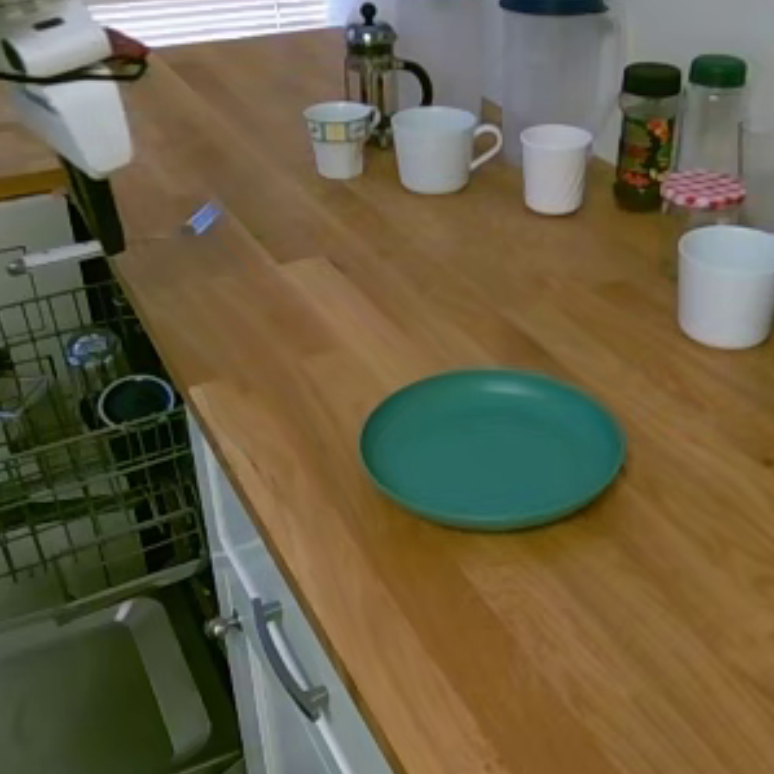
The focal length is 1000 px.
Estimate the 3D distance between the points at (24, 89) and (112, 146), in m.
0.13
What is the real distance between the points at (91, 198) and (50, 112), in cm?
8.8
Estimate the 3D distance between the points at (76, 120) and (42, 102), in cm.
7.9
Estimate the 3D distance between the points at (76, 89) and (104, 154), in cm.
4.9
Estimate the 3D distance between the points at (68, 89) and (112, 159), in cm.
5.7
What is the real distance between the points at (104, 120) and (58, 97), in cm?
3.5
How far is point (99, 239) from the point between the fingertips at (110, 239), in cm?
1.8
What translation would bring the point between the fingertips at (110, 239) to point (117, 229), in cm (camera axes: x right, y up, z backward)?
1.1, 0.7, 1.3
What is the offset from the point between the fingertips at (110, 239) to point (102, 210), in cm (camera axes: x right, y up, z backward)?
0.5, 1.9, 3.2
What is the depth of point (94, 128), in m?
0.74
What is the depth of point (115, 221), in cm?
86.9
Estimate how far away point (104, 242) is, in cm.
87.4
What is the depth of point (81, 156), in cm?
74.5
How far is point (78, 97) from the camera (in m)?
0.73
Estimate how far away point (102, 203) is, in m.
0.85
